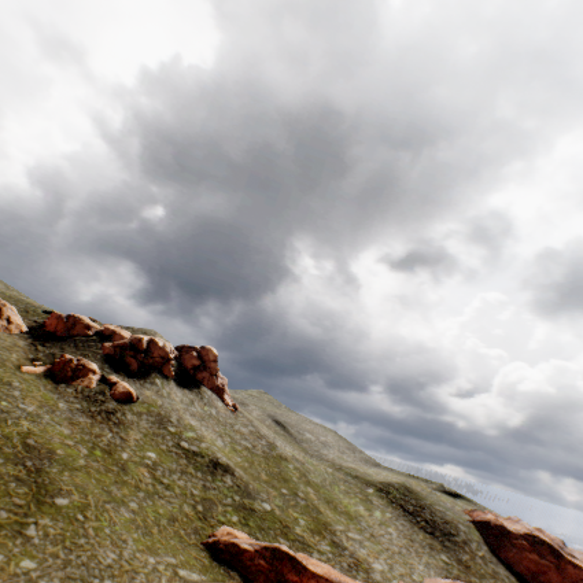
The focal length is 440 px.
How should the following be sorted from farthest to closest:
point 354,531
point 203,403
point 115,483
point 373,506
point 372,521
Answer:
point 203,403 > point 373,506 > point 372,521 > point 354,531 > point 115,483

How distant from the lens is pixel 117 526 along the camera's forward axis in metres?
34.6

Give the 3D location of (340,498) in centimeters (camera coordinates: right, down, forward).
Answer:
(713, 3054, 6187)

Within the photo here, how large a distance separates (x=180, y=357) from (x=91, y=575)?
48.0 metres

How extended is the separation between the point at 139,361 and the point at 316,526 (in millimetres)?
34466

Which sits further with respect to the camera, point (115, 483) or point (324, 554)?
point (324, 554)

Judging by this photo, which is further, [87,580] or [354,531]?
[354,531]

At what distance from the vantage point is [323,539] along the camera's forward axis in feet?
157

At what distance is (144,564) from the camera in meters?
32.2

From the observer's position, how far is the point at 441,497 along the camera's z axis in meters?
76.8

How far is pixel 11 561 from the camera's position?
26.9 meters

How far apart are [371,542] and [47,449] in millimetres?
38945

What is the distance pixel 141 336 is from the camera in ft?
222

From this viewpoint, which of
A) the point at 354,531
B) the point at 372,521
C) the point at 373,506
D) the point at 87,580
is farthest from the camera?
the point at 373,506

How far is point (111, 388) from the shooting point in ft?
186

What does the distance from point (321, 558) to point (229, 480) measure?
13.5 m

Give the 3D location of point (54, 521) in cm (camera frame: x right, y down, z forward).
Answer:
(-1819, 1787, 3183)

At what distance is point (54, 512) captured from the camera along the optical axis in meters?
32.8

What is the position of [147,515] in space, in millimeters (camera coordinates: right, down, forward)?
(-13284, 20865, 38584)

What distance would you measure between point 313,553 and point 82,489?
24.4 meters

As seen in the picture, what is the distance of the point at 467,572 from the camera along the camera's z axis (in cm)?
5588

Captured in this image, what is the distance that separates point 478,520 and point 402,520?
16075mm

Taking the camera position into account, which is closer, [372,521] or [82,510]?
[82,510]
